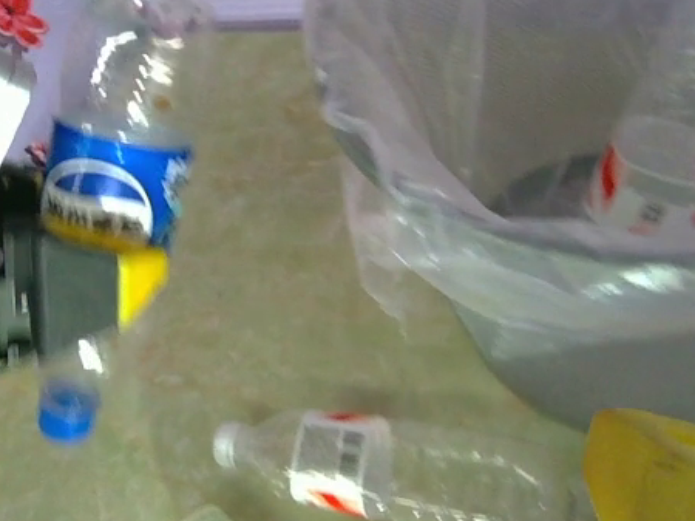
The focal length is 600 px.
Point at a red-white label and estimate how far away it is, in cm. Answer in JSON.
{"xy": [335, 449], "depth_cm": 38.4}
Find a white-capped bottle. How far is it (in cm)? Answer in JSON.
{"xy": [445, 481], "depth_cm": 40.3}
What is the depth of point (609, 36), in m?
0.37
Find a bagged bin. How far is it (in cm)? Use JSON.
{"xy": [487, 17], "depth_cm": 35.1}
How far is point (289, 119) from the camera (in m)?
0.65
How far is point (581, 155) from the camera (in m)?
0.46
